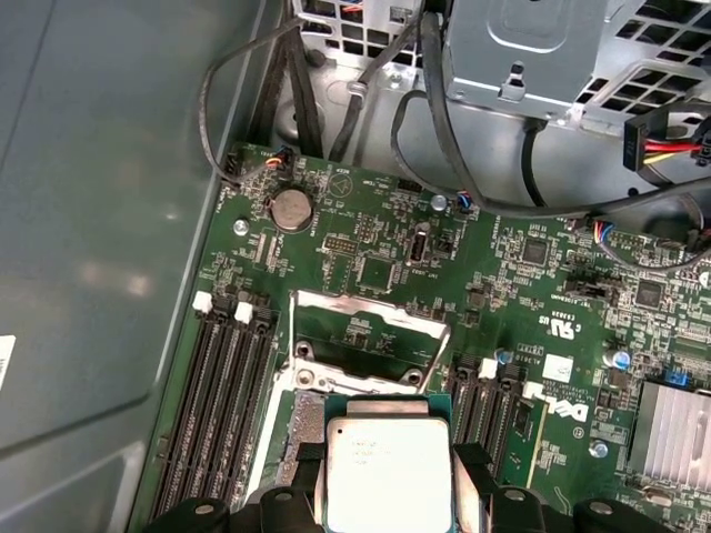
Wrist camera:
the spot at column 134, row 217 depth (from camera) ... 16.3 centimeters.
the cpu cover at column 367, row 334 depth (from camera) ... 21.7 centimeters.
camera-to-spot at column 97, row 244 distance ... 14.5 centimeters.
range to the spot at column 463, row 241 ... 21.9 centimeters.
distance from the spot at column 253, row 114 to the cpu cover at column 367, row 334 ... 13.7 centimeters.
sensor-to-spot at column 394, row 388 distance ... 20.3 centimeters.
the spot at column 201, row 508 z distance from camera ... 9.9 centimeters.
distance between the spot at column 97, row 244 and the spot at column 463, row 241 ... 15.9 centimeters.
